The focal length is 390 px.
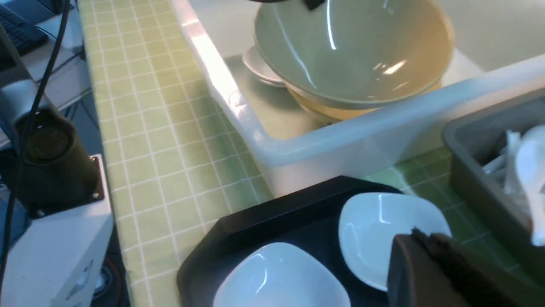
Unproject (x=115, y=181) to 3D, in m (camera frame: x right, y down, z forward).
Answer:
(-0.239, 0.030, 0.562)

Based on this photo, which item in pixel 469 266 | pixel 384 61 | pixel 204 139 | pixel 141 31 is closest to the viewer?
pixel 469 266

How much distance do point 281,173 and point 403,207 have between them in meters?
0.161

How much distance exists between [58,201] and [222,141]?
238 millimetres

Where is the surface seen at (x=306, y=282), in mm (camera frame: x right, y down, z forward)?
(30, 138, 439)

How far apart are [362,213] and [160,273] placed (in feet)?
0.857

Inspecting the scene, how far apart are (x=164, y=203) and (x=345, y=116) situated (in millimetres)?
273

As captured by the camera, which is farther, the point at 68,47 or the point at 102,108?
the point at 68,47

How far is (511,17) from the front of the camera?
61.7cm

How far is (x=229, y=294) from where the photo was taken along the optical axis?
0.422m

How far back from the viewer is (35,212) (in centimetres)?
51.9

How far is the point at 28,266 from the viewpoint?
19.85 inches

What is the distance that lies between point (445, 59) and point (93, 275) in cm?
55.3

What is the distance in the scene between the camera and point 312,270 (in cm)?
43.7

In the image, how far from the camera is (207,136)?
2.023 feet

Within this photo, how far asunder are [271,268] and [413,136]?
0.255 metres

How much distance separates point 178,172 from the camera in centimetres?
57.1

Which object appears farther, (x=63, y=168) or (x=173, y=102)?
(x=173, y=102)

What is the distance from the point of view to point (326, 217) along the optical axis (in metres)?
0.510

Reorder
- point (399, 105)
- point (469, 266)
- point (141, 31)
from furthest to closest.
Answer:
1. point (141, 31)
2. point (399, 105)
3. point (469, 266)

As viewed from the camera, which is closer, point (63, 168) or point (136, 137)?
point (63, 168)

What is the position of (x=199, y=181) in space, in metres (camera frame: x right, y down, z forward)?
(-0.118, 0.030, 0.559)

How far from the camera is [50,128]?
1.507ft
